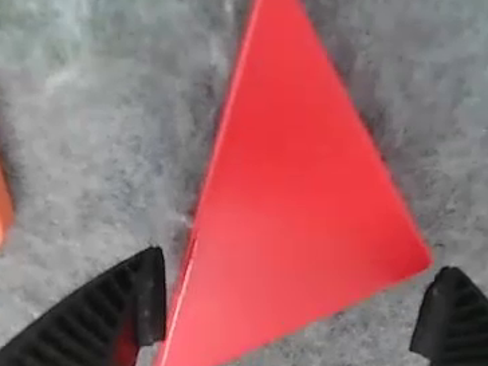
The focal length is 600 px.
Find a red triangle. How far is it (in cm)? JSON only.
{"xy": [303, 228], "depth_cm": 11.7}
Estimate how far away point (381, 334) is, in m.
0.140
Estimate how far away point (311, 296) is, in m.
0.122
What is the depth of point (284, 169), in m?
0.115
